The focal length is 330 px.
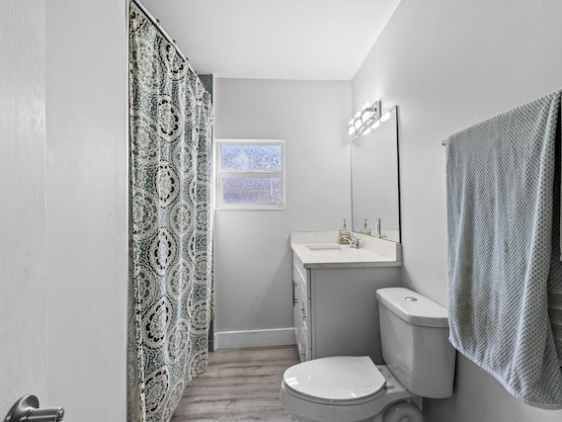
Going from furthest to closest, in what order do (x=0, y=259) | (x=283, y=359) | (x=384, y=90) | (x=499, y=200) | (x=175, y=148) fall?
(x=283, y=359) > (x=384, y=90) > (x=175, y=148) > (x=499, y=200) > (x=0, y=259)

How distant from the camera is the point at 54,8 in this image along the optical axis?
27.7 inches

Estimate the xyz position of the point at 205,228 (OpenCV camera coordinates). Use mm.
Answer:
(-569, 136, 2516)

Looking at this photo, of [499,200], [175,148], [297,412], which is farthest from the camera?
[175,148]

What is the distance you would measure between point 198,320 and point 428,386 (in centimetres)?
161

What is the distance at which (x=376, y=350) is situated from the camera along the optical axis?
188cm

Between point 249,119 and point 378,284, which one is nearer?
point 378,284

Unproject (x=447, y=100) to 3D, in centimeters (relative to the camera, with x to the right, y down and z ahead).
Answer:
(75, -49, 144)

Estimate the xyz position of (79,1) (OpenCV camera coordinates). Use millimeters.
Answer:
(-468, -487, 778)

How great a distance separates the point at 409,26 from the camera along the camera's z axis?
181 centimetres

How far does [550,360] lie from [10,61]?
1.15 meters

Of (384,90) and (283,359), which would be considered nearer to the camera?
(384,90)

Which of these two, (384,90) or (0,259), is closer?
(0,259)

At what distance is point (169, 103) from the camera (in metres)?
1.76

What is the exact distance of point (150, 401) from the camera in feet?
5.32

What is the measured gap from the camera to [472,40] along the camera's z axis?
4.16 ft

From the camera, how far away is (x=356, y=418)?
4.41 feet

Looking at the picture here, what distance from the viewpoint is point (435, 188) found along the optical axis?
5.05 feet

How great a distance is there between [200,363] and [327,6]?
2.55 m

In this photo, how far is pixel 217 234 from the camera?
301 centimetres

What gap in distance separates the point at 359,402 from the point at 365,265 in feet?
2.50

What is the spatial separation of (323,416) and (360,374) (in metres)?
0.29

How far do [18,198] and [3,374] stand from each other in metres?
0.23
